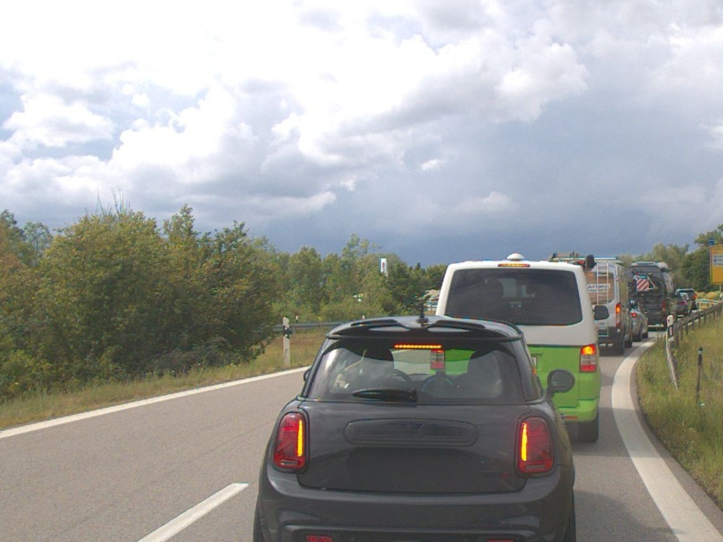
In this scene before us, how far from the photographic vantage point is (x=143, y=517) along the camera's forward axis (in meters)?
7.40

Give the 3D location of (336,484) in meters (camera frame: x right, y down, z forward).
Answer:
(-0.13, 1.05, 5.34)

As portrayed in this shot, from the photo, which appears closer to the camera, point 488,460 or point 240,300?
point 488,460

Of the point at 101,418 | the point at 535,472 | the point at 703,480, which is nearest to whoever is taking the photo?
the point at 535,472

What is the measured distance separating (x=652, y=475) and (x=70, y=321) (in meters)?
21.4

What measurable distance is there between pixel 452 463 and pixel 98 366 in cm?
2263

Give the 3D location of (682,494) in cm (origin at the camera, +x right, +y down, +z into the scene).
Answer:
(259, 172, 814)

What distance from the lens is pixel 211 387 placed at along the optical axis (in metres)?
18.6

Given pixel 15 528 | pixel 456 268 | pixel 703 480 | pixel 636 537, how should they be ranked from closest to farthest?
pixel 636 537
pixel 15 528
pixel 703 480
pixel 456 268

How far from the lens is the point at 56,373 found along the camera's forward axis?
24834 mm

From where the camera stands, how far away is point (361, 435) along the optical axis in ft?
17.3

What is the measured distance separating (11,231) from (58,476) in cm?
6812

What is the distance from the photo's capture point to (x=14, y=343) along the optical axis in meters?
25.1

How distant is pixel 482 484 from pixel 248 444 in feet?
20.9

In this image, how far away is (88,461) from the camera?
10.2 metres

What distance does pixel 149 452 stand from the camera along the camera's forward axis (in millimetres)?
10649

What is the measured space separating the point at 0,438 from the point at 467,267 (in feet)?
18.1

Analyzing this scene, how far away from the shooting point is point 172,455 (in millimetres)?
10497

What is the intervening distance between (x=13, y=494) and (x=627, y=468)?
529 cm

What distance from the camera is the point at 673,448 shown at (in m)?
10.8

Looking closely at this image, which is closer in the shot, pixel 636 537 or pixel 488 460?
pixel 488 460

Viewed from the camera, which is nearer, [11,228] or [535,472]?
[535,472]

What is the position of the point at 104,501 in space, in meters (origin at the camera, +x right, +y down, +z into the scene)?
(-1.94, 1.68, 8.04)
